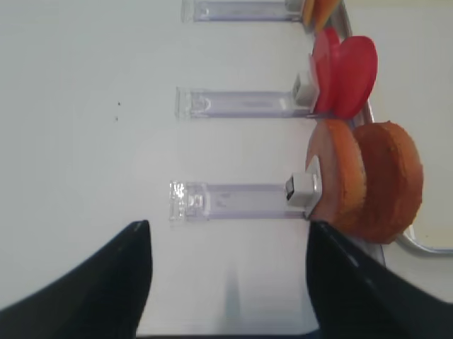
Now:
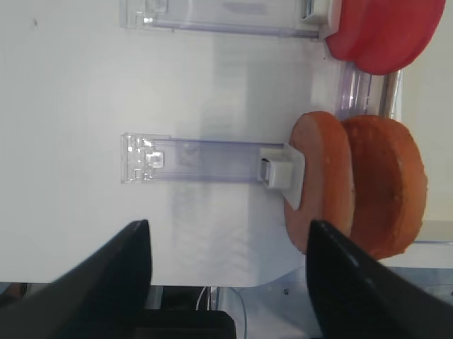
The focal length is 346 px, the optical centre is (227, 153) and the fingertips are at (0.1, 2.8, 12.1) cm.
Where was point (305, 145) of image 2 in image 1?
[318, 149]
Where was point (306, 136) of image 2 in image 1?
[318, 142]
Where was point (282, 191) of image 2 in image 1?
[306, 208]
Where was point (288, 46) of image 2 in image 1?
[290, 123]
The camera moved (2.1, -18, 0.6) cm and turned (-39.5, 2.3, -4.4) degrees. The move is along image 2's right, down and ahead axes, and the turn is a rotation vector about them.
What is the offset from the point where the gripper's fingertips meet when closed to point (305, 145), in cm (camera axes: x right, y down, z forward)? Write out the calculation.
Match in image 1: (318, 149)
Lens distortion: small
With the camera's turn undone = (318, 149) rotated by (39.5, -2.3, 4.4) degrees = (339, -127)
Shift in y = -127 − 145 = -272 px
Pixels from centre = -127 − 153 = -280 px
Depth = (focal length × move down − pixels from centre × move ahead) ÷ shift = (346 × (-18) − (-280) × 0.6) ÷ (-272) = (-6228 − (-168)) ÷ (-272) = -6060 ÷ (-272) = 22.3 cm
Right of the camera = (x − centre x) × depth ÷ focal length = (305 − 227) × 22.3 ÷ 346 = 5.0 cm
Down from the camera = (y − centre y) × depth ÷ focal length = (145 − 153) × 22.3 ÷ 346 = -0.5 cm
Offset = (right, down, depth) − fingertips = (5.0, -0.5, 22.3) − (0.1, 2.8, 12.1) = (4.9, -3.3, 10.2) cm
Between the fingers? no
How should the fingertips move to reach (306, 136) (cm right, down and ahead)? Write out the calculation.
Match in image 1: (318, 142)
Lens distortion: small
With the camera's turn undone = (318, 142) rotated by (39.5, -2.3, 4.4) degrees = (341, -138)
Shift in y = -138 − 136 = -274 px
Pixels from centre = -138 − 153 = -291 px
Depth = (focal length × move down − pixels from centre × move ahead) ÷ shift = (346 × (-18) − (-291) × 0.6) ÷ (-274) = (-6228 − (-174.6)) ÷ (-274) = -6053.4 ÷ (-274) = 22.1 cm
Right of the camera = (x − centre x) × depth ÷ focal length = (306 − 227) × 22.1 ÷ 346 = 5.0 cm
Down from the camera = (y − centre y) × depth ÷ focal length = (136 − 153) × 22.1 ÷ 346 = -1.1 cm
Offset = (right, down, depth) − fingertips = (5.0, -1.1, 22.1) − (0.1, 2.8, 12.1) = (4.9, -3.9, 10.0) cm
Between the fingers? no
